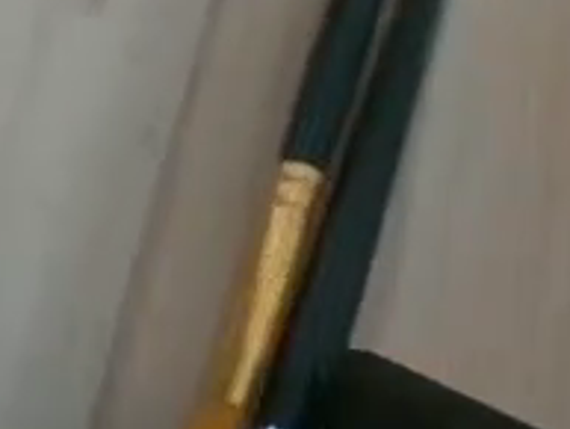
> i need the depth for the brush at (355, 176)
Approximately 13.5 centimeters
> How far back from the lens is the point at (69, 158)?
Approximately 12.5 centimeters
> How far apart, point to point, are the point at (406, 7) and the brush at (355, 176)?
Approximately 3.0 centimeters
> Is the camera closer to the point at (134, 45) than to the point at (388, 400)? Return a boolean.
False
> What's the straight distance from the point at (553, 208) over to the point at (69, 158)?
Approximately 6.8 centimeters
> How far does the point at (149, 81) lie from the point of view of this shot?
Approximately 13.3 centimeters
